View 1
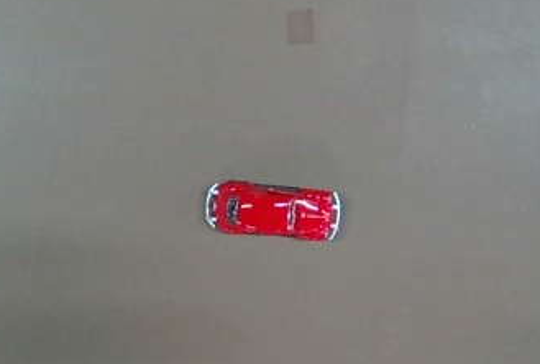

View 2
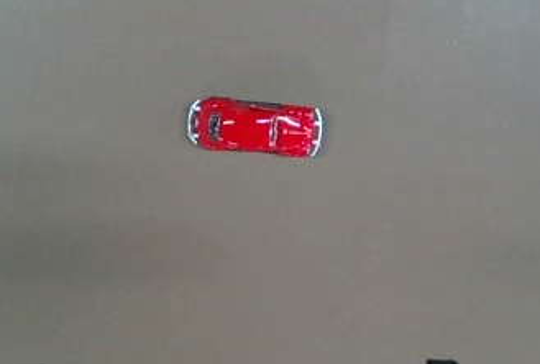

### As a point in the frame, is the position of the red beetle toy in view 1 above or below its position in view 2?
Below.

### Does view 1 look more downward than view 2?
No.

